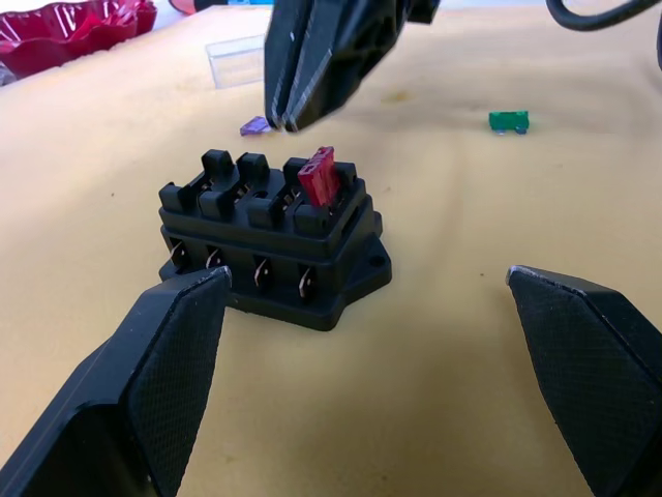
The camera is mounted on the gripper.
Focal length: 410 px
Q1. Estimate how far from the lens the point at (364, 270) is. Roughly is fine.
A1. I'd estimate 5 in.

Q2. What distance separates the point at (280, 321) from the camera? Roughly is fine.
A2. 5 in from the camera.

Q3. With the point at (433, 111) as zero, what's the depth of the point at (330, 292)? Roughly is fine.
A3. Approximately -4 in.

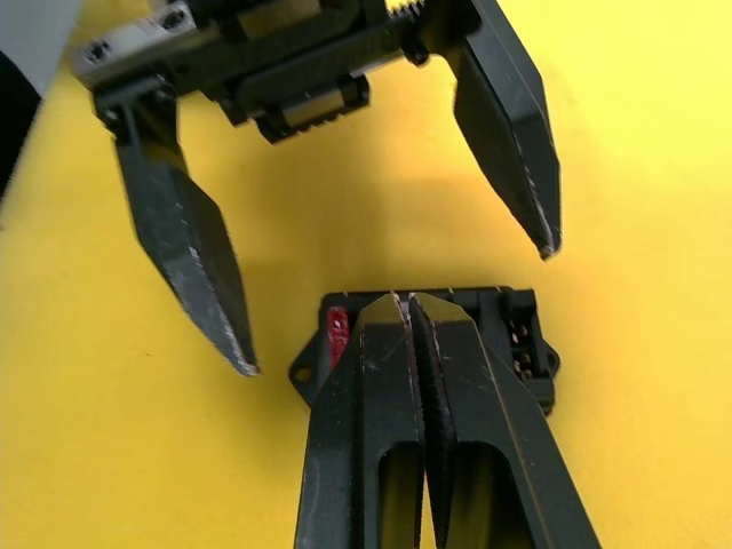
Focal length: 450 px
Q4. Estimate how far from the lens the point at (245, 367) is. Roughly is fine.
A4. I'd estimate 4 in.

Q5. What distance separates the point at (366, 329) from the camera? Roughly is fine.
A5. 3 in from the camera.

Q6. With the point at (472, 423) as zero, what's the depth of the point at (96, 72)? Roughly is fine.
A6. Approximately 2 in.

